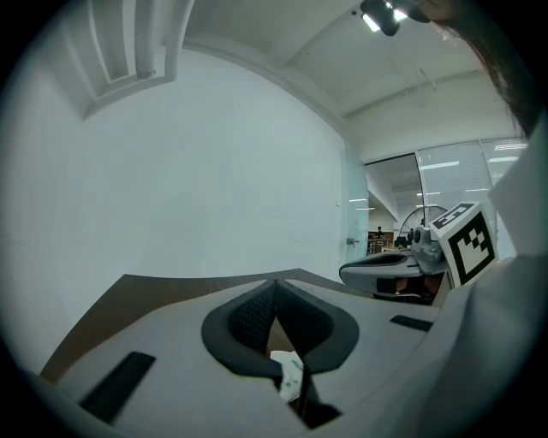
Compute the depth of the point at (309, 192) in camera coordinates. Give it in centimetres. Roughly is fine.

125 centimetres.

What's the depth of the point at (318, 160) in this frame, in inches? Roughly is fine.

55 inches.

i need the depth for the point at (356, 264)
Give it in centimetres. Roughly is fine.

15 centimetres.

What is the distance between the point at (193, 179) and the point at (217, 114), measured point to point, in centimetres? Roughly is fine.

53 centimetres.

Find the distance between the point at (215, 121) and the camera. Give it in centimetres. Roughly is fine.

74 centimetres.

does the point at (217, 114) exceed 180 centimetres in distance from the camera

No.

